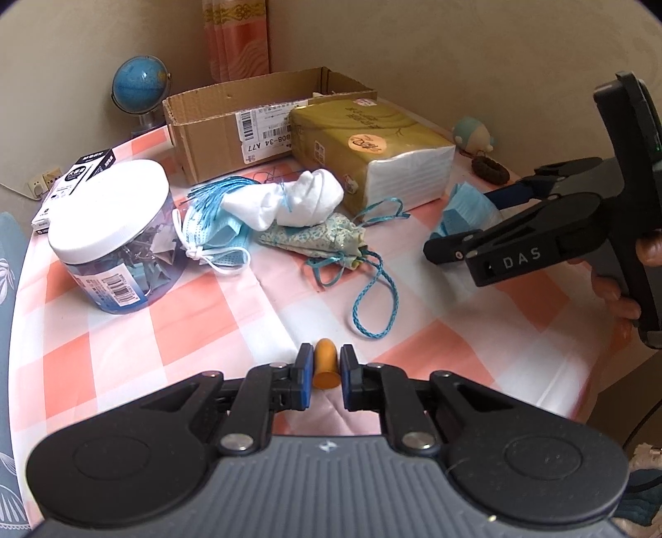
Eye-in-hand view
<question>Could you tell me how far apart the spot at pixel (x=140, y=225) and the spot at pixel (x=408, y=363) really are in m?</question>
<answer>0.177</answer>
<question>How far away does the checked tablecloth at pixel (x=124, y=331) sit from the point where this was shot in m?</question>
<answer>0.179</answer>
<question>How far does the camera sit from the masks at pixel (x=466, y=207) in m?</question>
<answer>0.208</answer>
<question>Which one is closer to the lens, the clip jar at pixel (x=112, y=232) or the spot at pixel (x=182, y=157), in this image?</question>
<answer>clip jar at pixel (x=112, y=232)</answer>
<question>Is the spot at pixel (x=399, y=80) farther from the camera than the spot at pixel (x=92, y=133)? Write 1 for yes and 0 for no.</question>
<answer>0</answer>
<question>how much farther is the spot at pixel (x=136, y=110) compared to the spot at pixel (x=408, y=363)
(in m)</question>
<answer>0.621</answer>
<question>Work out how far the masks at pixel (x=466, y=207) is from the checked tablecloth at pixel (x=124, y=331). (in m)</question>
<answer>0.261</answer>
